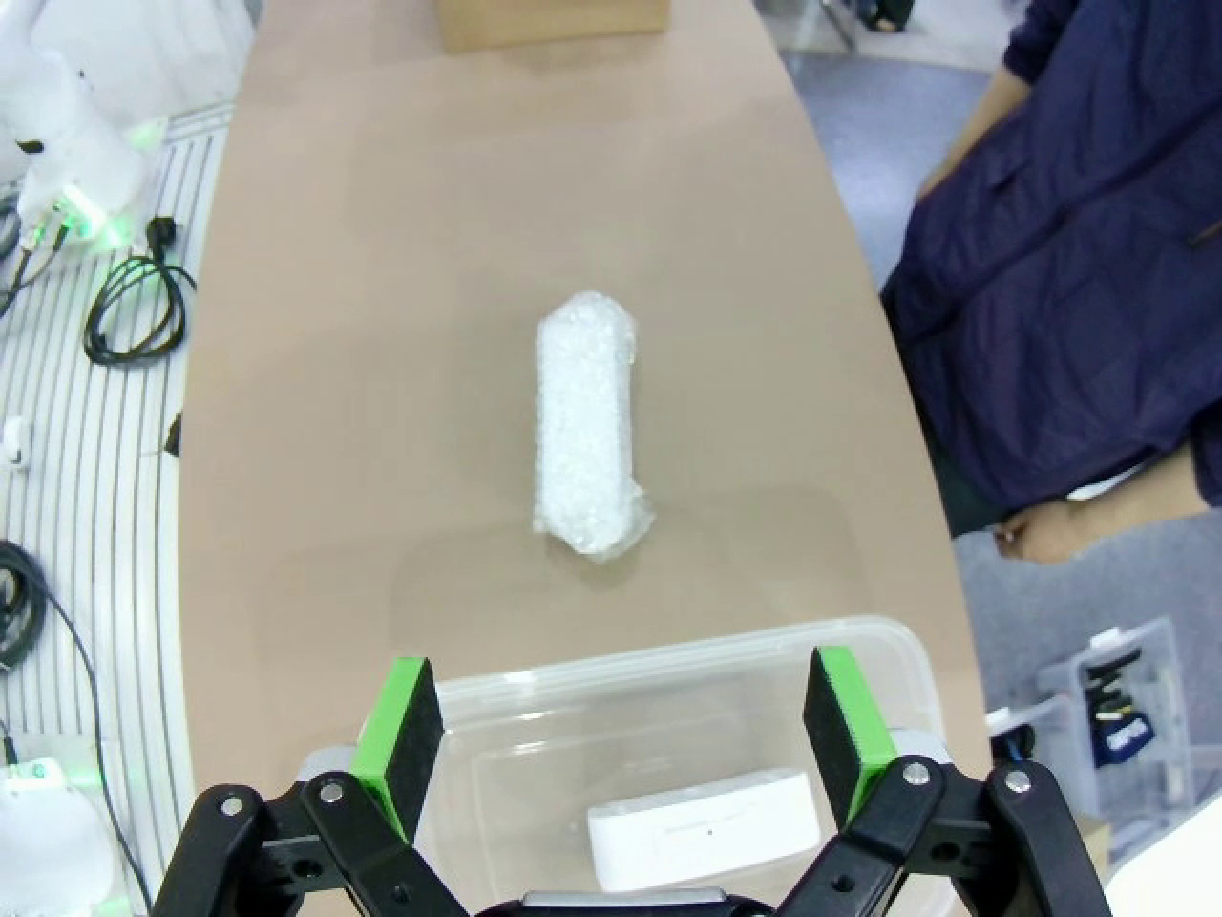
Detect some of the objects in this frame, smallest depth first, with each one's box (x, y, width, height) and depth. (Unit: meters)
white box: [588, 768, 233, 124]; 0.360 m
bubble wrapped package: [535, 292, 118, 270]; 0.413 m
clear plastic container: [418, 617, 535, 300]; 0.442 m
clear plastic container: [987, 695, 111, 119]; 1.206 m
clear plastic bin: [1037, 619, 158, 243]; 1.226 m

